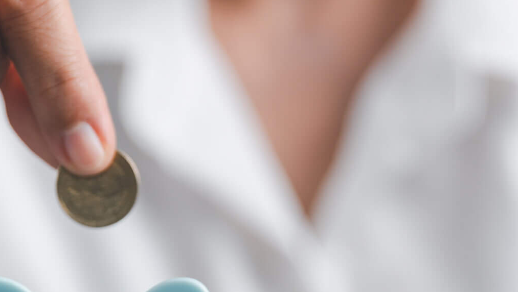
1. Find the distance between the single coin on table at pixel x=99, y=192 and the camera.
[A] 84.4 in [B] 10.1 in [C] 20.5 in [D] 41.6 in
C
